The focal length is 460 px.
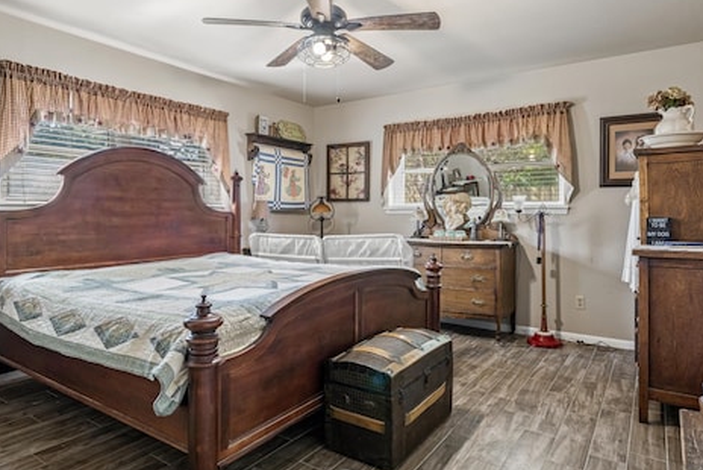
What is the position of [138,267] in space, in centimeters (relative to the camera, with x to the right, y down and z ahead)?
(-166, 25, 361)

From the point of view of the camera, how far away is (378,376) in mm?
2185

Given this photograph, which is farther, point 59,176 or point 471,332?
point 471,332

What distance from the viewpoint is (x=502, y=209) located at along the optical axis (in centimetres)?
480

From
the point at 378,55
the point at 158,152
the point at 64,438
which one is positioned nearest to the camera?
the point at 64,438

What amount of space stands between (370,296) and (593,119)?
2.98m

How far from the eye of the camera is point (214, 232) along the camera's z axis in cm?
458

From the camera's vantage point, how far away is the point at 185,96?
4463 millimetres

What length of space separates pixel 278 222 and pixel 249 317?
3.55 meters

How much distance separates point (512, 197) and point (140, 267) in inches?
141

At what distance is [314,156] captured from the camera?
6.10 meters

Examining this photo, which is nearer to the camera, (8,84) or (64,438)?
(64,438)

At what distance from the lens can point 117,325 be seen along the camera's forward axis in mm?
2147

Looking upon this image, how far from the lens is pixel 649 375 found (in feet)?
8.78

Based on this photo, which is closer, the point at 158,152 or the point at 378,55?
the point at 378,55

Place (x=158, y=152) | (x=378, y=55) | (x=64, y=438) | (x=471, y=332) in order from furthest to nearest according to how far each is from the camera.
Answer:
(x=471, y=332) → (x=158, y=152) → (x=378, y=55) → (x=64, y=438)

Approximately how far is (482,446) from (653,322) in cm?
119

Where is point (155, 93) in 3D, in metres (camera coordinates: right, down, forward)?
(-1.82, -1.32, 4.20)

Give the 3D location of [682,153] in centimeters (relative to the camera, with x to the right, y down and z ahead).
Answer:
(195, -48, 271)

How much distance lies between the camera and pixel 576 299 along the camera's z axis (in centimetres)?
444

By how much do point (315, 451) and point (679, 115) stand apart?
112 inches

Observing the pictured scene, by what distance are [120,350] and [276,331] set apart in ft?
2.24

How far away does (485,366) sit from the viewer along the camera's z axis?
373 cm
